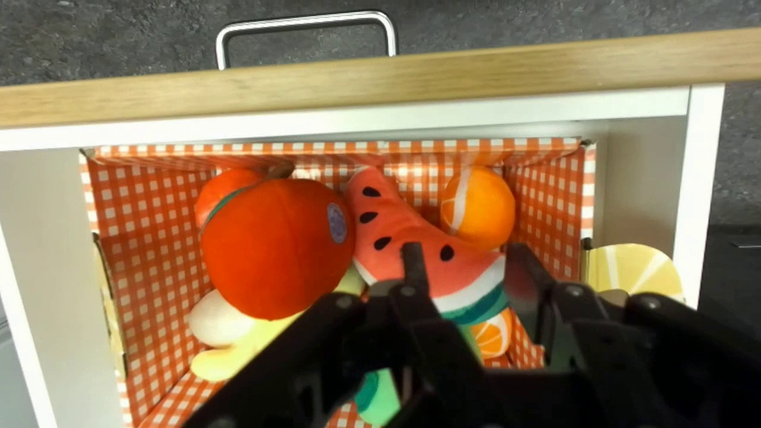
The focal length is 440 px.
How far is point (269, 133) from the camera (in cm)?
22.0
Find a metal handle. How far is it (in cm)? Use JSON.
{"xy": [306, 22], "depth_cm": 24.5}
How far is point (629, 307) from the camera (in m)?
0.12
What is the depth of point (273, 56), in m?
1.01
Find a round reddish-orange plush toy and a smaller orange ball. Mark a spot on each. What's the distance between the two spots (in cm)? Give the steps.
Round reddish-orange plush toy: at (278, 246), depth ~ 20.9 cm
Smaller orange ball: at (484, 205), depth ~ 25.7 cm
Offset in the image plane ~ 11.2 cm
Depth offset = 25.7 - 20.9 = 4.8 cm
Total distance = sqrt(offset in the image plane**2 + depth offset**2) = sqrt(11.2**2 + 4.8**2) = 12.2 cm
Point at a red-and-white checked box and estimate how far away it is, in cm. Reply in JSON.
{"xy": [148, 261], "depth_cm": 27.4}
